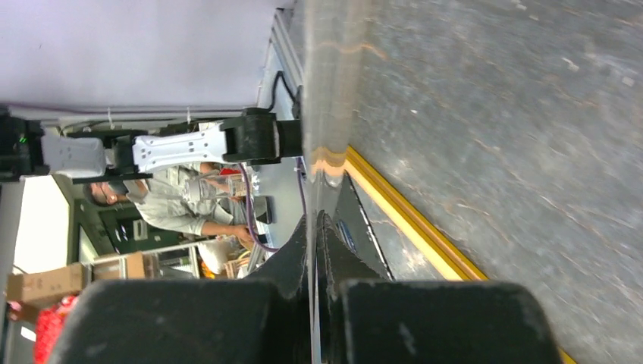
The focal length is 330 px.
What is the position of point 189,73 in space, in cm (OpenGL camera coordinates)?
(-30.0, 25.1, -75.0)

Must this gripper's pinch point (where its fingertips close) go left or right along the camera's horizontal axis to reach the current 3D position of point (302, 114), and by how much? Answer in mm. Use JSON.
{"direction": "left", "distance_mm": 30}

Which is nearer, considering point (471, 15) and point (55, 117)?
point (471, 15)

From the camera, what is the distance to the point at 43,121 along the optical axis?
28.01 inches

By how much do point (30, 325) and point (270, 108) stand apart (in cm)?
398.2

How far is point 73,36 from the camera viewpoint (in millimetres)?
608

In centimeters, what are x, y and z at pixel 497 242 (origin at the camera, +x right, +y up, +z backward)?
(14.9, -4.9, -27.3)

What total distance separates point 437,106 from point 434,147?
1.57 inches

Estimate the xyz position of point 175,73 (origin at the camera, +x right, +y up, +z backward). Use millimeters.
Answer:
(-328, 248, -740)

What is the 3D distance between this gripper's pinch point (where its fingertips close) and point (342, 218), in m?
0.368

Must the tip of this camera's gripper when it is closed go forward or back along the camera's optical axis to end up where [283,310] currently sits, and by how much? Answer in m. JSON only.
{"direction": "back", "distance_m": 0.107}

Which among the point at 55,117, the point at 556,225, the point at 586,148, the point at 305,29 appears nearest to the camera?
the point at 586,148

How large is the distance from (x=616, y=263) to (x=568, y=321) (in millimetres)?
56

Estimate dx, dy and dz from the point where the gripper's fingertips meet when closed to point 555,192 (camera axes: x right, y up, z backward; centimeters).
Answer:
(16.7, 1.0, -7.8)

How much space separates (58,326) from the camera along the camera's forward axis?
9.639 feet

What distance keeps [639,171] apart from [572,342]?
12.6 centimetres

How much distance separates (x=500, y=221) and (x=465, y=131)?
0.272ft

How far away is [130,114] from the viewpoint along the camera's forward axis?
0.773 m

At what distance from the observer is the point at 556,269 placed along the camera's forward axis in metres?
0.233

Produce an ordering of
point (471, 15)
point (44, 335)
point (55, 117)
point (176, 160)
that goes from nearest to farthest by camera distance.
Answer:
1. point (471, 15)
2. point (176, 160)
3. point (55, 117)
4. point (44, 335)

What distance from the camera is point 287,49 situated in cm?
65.4

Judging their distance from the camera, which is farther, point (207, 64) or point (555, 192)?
point (207, 64)

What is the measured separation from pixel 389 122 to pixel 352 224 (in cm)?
16.9

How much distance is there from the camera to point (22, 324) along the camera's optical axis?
3.153 m

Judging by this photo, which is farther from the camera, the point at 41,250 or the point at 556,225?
the point at 41,250

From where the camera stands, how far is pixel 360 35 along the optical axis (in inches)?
16.47

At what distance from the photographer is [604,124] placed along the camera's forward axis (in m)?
0.198
